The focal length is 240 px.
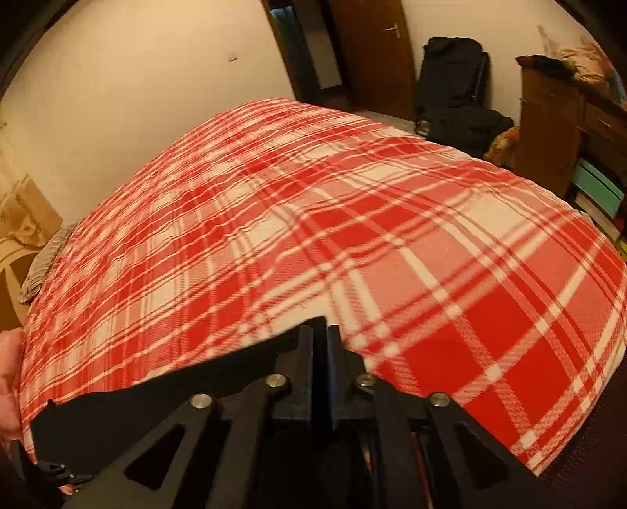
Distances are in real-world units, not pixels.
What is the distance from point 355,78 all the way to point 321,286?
293.3 centimetres

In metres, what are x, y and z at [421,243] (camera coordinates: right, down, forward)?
(0.073, -0.018, 0.156)

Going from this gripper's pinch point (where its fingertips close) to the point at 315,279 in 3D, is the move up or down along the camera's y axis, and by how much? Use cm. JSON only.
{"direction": "up", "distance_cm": 2.9}

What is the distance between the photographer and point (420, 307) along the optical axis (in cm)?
12.3

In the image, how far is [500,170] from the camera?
8.62 inches

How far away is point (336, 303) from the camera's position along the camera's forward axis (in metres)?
0.150

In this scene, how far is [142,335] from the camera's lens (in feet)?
0.789

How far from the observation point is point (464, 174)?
21.4cm

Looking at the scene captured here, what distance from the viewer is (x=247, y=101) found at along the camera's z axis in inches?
69.80

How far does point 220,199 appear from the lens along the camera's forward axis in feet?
1.310

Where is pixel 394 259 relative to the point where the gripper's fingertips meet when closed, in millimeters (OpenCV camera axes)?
(51, -43, 27)

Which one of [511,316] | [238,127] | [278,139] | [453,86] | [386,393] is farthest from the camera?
[453,86]

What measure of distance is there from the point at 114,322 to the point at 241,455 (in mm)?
384

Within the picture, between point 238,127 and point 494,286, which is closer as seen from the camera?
point 494,286

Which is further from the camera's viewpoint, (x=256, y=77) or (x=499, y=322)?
(x=256, y=77)

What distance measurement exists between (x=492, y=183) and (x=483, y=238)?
10.5cm

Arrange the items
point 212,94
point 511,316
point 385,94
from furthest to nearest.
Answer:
1. point 385,94
2. point 212,94
3. point 511,316

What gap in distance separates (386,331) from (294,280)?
8.4 centimetres

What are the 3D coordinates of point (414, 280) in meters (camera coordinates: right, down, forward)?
(0.059, 0.007, 0.137)

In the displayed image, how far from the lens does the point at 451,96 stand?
1.148 metres

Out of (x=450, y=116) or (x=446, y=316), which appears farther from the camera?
(x=450, y=116)

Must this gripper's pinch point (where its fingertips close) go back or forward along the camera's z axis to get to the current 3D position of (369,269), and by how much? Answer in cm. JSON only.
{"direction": "forward", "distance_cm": 2.9}

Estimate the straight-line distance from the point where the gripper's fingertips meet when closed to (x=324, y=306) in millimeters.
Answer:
27

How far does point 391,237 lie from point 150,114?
2.361 metres

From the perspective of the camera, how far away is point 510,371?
0.256 ft

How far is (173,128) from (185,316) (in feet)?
7.259

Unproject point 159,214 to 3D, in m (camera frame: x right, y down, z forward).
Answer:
(-0.354, -0.124, 0.452)
